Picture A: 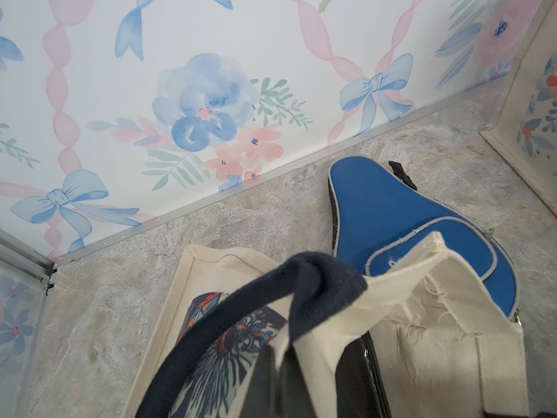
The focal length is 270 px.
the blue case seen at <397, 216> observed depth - 36.1 cm
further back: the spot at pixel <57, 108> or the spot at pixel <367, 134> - the spot at pixel <367, 134>
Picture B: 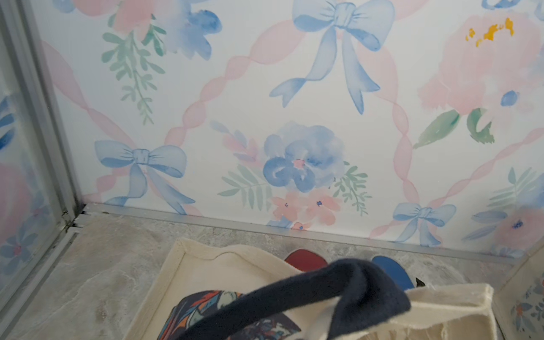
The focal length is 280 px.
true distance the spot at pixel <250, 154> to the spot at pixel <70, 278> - 30.5 cm
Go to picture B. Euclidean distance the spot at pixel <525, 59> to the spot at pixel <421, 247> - 39.0 cm
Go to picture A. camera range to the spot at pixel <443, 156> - 45.1 cm
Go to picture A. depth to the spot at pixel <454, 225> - 33.0 cm
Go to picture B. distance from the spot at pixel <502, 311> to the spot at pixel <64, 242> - 77.6 cm
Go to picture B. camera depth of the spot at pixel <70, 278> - 43.0 cm
